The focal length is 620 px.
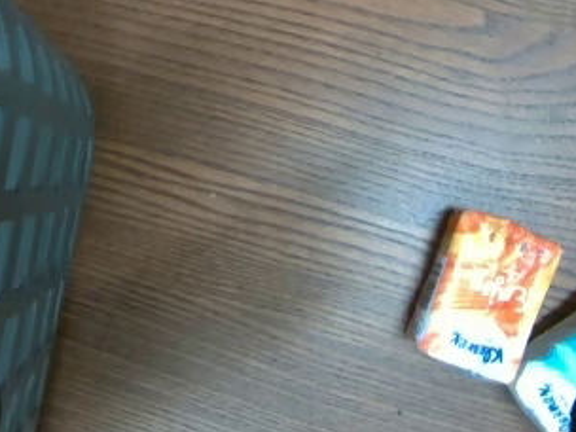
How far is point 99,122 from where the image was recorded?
0.33 m

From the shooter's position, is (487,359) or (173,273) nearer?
(487,359)

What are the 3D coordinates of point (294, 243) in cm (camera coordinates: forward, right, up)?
(33.6, 0.3, -1.4)

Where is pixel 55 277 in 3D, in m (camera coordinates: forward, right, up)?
(0.297, -0.112, -0.029)

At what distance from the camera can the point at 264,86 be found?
1.088 feet

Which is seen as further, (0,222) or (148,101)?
(148,101)

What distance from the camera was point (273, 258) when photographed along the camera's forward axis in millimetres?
337

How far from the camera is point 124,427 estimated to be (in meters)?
0.34

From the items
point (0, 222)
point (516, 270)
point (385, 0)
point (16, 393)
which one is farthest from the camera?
point (385, 0)

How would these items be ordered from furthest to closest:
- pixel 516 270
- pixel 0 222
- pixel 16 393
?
pixel 516 270 > pixel 16 393 > pixel 0 222

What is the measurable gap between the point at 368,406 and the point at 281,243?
0.10 meters

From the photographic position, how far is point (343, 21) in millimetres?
330

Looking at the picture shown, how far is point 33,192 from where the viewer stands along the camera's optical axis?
227 mm

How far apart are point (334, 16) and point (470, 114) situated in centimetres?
9.1

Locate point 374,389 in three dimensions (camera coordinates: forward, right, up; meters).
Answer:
(0.340, 0.046, -0.093)

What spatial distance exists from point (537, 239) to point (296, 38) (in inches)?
6.39

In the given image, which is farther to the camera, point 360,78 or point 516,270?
point 360,78

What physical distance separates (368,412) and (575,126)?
0.19 metres

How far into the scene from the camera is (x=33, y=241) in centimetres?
24.1

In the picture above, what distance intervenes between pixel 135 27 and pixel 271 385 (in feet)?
0.69

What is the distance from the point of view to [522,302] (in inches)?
12.17

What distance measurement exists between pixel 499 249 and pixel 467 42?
11.2 centimetres

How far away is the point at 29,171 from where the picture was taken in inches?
8.72
